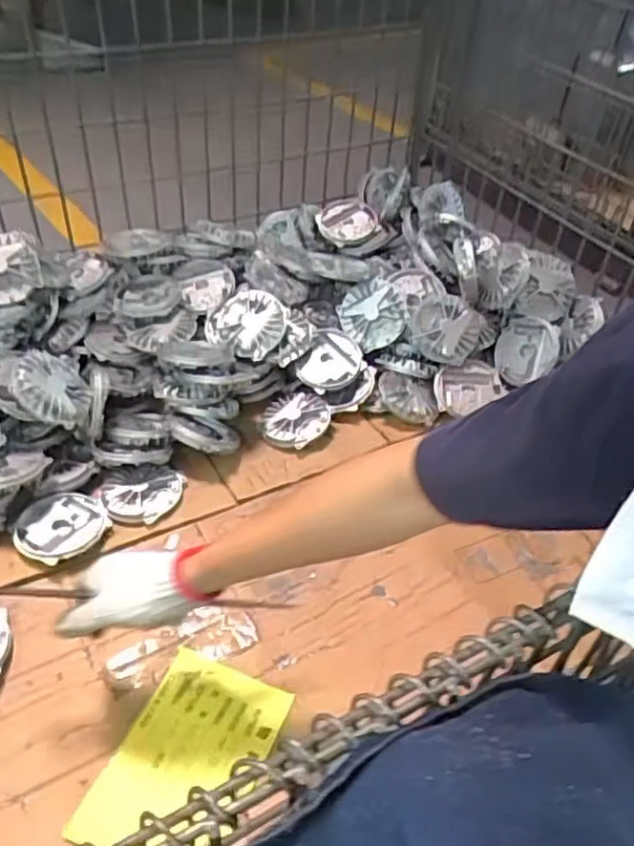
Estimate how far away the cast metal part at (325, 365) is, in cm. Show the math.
Opposite edges: (348, 337), (312, 389)
True size ≈ 9.9 cm
Size in the image = sqrt((348 - 312)^2 + (389 - 337)^2) = 63 px
Focal length ≈ 660 px
Depth = focal length * true size / size in the image = 660 * 9.9 / 63 = 103.7 cm
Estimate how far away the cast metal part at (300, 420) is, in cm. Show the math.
Opposite edges: (260, 420), (331, 420)
True size ≈ 10.7 cm
Size in the image = 331 - 260 = 71 px
Depth = focal length * true size / size in the image = 660 * 10.7 / 71 = 99.5 cm
